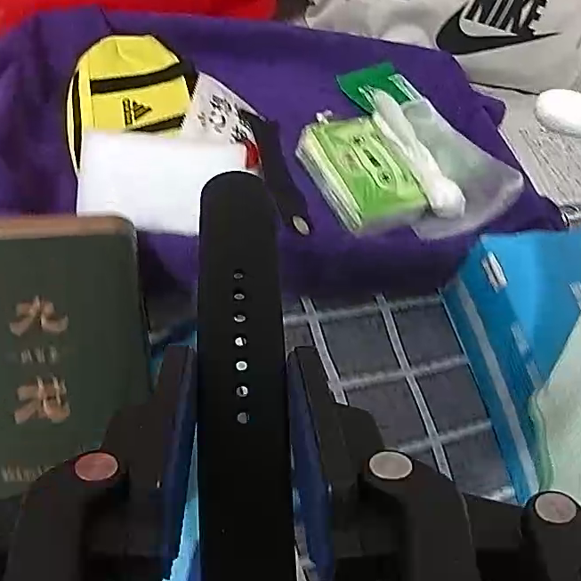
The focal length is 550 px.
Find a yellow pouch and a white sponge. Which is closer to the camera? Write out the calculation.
Yellow pouch: pixel (127, 100), depth: about 32.6 cm
White sponge: pixel (127, 179), depth: about 25.6 cm
Depths: 25.6 < 32.6
Closer: white sponge
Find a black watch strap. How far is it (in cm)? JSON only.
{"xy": [238, 280], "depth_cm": 13.6}
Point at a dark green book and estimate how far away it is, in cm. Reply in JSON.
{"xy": [38, 343], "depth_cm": 18.0}
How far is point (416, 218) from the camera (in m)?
0.314
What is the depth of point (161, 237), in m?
0.246
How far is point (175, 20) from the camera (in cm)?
37.8
